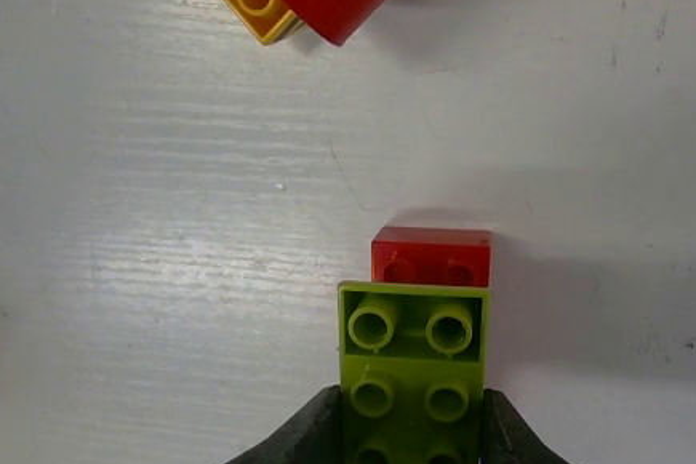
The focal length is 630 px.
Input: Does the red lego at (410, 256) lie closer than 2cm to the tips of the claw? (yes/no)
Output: No.
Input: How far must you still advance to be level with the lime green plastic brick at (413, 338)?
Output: 0.9cm.
